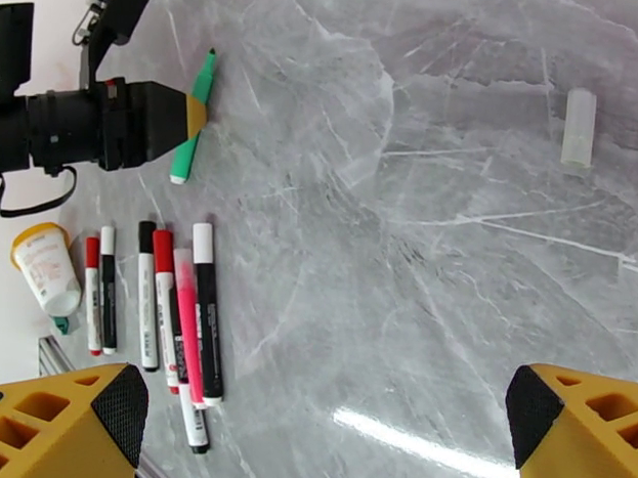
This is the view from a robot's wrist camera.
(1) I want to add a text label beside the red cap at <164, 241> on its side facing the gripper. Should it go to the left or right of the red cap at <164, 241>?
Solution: right
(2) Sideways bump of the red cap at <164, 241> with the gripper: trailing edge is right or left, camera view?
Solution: right
